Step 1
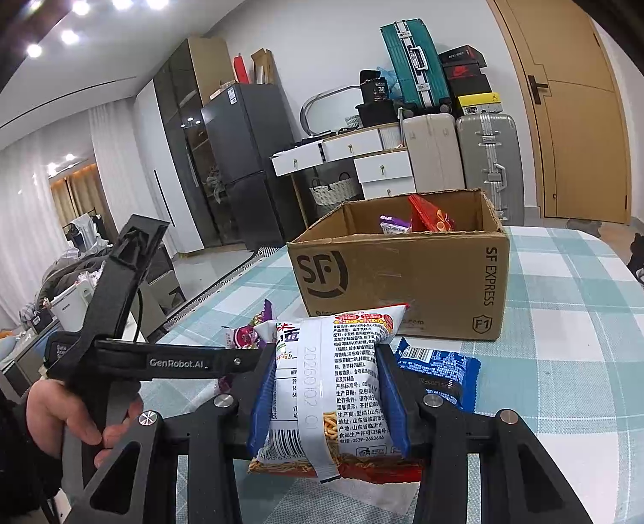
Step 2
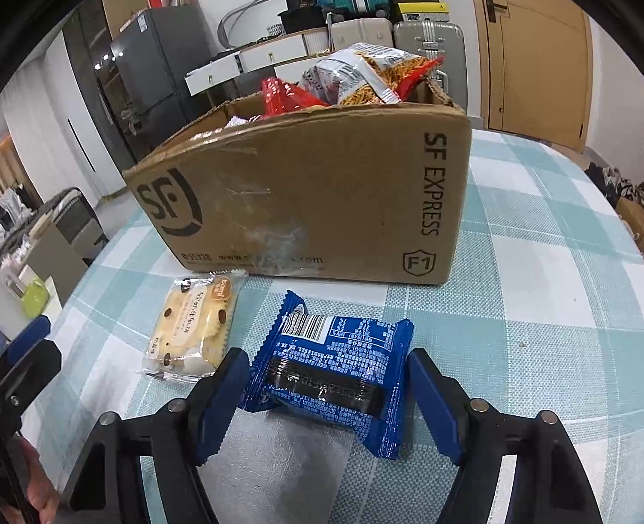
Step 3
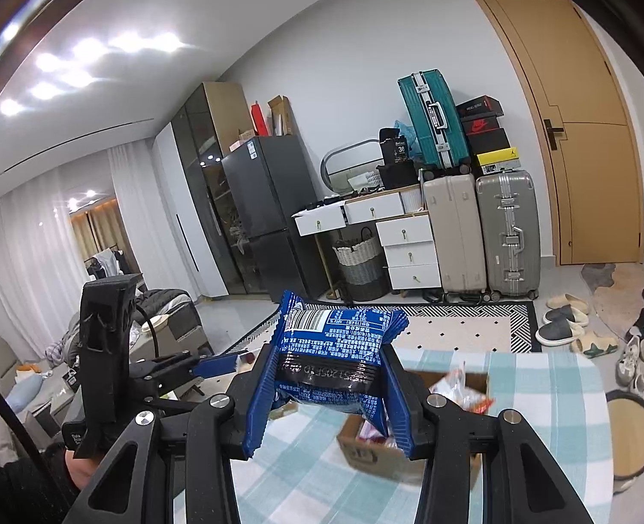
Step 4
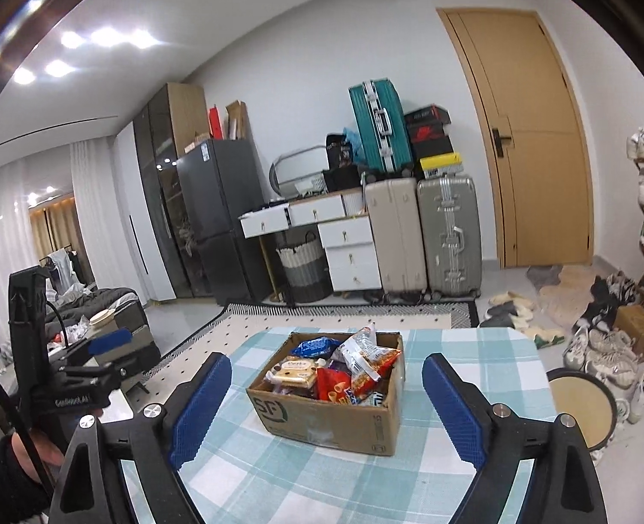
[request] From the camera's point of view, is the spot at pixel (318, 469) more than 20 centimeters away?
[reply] Yes.
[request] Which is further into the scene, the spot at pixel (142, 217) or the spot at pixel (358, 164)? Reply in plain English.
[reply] It would be the spot at pixel (142, 217).
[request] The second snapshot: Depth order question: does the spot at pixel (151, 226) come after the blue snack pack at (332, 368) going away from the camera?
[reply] Yes.
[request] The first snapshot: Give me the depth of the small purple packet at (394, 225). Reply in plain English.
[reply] Roughly 31.8 centimeters.
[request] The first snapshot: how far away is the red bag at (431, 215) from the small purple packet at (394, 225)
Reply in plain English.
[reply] Straight line: 7.2 centimeters.
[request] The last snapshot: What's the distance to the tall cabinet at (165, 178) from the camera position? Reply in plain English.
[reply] Around 260.1 centimeters.
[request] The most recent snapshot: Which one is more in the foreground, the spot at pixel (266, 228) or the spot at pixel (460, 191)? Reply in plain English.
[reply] That's the spot at pixel (460, 191).
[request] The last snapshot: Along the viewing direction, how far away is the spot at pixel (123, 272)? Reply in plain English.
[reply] About 315.7 centimeters.
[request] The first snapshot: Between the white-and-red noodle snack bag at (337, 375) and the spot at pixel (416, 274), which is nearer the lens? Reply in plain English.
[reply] It's the white-and-red noodle snack bag at (337, 375).
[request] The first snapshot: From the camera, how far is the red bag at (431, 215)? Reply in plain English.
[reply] Approximately 24.9 centimeters.
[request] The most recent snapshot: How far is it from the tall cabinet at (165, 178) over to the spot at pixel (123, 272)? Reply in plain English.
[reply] About 168.2 centimeters, straight-line.
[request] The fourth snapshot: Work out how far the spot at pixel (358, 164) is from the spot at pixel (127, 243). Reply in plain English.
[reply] Straight line: 355.8 centimeters.
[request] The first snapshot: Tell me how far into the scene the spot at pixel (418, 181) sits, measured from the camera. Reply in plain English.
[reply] 166.9 centimeters, roughly.
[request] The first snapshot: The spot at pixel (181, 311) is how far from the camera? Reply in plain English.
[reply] That's 183.8 centimeters.
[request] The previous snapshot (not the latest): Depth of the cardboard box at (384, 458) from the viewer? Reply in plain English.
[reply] The depth is 29.6 centimeters.
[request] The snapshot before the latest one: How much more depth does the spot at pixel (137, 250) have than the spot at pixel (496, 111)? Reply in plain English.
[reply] Close to 192.2 centimeters.
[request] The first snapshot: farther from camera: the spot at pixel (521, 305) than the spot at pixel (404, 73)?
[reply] No.
